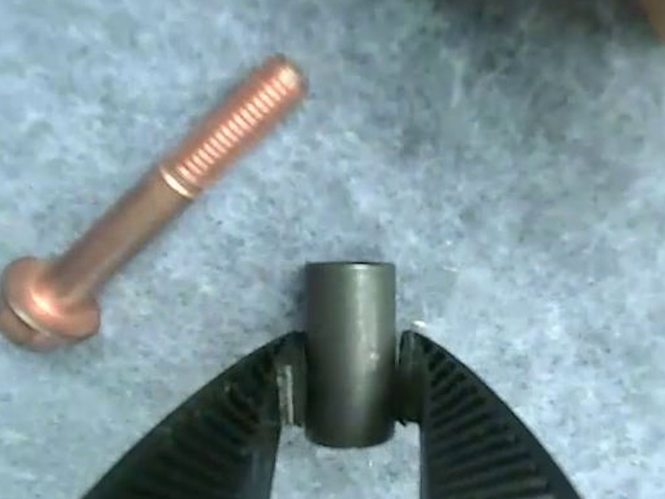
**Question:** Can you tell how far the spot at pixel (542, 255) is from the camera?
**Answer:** 116 mm

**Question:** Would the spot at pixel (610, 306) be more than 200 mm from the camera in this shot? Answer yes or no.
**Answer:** no

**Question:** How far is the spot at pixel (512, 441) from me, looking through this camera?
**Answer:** 90 mm

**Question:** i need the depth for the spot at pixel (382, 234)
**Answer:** 116 mm

